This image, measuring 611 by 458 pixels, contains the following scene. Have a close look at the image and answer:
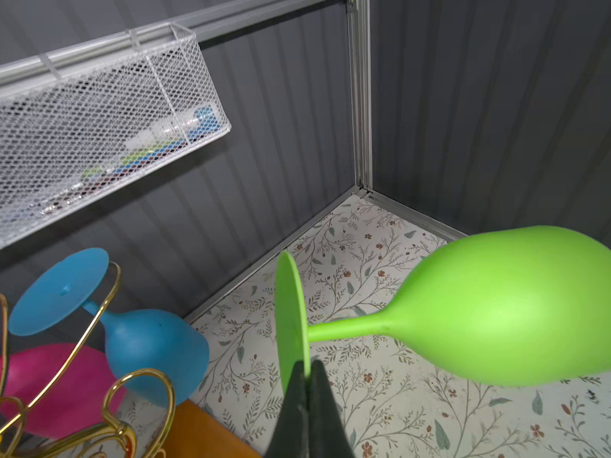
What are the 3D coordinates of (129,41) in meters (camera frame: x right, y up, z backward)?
(-0.224, 0.224, -0.327)

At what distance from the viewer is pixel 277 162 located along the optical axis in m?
0.585

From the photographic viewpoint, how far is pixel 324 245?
25.25 inches

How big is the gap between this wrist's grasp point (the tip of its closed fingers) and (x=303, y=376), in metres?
0.012

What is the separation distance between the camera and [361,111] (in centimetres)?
66.3

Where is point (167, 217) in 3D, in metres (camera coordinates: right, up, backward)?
(-0.256, 0.019, -0.478)

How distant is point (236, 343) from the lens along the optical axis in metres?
0.512

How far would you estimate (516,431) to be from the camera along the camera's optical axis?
0.351m

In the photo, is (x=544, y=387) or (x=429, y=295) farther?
(x=544, y=387)

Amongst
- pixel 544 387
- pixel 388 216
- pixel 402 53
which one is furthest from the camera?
pixel 388 216

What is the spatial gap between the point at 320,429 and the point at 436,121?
1.995 feet

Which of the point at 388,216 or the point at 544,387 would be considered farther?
the point at 388,216

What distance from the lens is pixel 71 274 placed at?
0.219 m

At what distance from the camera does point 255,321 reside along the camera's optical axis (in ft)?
1.760

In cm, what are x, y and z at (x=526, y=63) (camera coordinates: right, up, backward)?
(33.7, 23.6, -38.8)

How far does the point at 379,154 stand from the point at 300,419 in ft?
2.378

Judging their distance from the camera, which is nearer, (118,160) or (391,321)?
(391,321)

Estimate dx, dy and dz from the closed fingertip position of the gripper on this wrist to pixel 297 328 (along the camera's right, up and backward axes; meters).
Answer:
(-0.004, 0.013, -0.008)

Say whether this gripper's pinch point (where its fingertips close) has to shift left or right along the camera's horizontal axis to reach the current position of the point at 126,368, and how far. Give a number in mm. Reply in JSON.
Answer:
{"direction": "left", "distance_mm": 167}

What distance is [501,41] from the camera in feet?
1.306

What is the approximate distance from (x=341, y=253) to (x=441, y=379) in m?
0.296

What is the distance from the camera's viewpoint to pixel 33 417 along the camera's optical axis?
0.801 feet

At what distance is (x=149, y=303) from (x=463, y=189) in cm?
71.5

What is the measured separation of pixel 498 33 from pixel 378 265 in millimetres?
425

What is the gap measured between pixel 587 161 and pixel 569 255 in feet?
1.419

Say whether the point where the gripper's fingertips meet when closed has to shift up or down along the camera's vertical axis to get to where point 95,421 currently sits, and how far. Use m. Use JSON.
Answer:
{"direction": "down", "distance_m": 0.149}

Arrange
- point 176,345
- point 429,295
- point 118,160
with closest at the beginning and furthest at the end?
point 429,295, point 176,345, point 118,160
